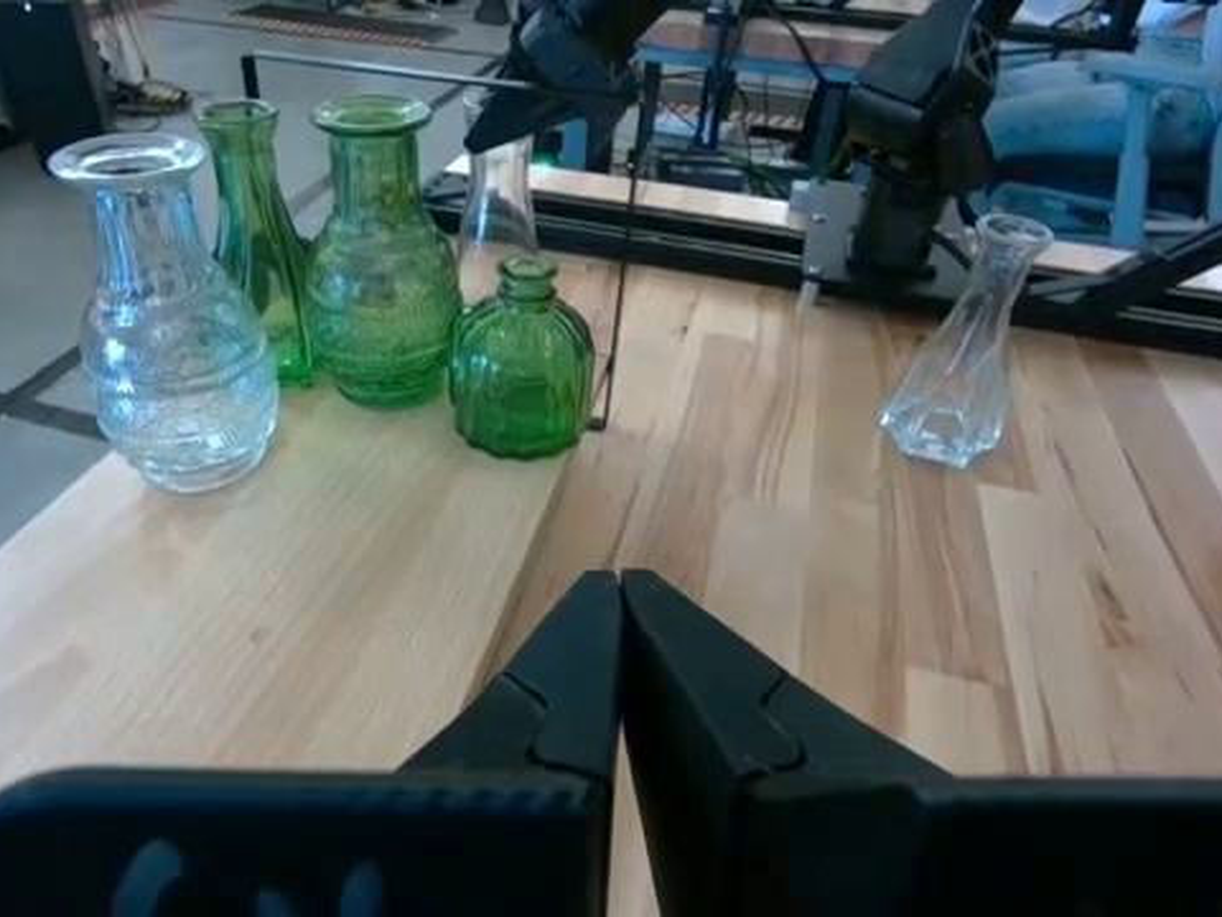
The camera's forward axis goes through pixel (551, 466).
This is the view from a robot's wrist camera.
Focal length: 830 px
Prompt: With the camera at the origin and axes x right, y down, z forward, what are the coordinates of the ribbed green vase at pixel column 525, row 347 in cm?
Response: (-1.1, -5.2, 36.0)

